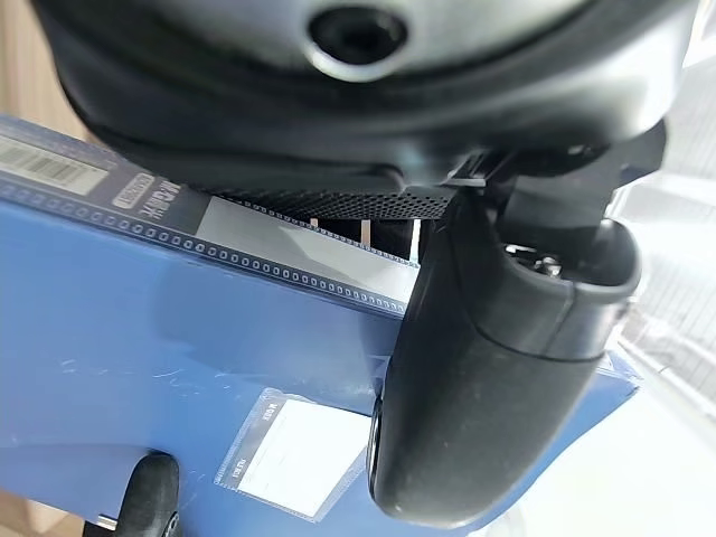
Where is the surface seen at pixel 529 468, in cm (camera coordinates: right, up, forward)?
(3.1, -3.8, 6.9)

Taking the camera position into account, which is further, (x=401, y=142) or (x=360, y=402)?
(x=360, y=402)

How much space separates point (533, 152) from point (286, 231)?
7.4 cm

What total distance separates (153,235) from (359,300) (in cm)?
5.4

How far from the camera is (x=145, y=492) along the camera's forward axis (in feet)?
0.330

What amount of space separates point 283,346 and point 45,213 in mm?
63

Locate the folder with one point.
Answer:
(168, 337)

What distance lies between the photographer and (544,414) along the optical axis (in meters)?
0.060

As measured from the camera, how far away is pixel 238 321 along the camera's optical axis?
94 mm

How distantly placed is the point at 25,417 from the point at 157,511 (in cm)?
6.0

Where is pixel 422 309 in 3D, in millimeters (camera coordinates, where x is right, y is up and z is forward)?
(9, -5, 63)

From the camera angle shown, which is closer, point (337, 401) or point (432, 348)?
point (432, 348)

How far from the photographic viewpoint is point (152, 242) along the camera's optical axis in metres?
0.084

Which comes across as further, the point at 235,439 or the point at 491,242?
the point at 235,439

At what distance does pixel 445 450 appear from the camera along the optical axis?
0.068 meters

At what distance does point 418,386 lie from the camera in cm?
6.6

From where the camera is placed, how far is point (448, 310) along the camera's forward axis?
0.187 feet

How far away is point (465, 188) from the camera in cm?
6.3
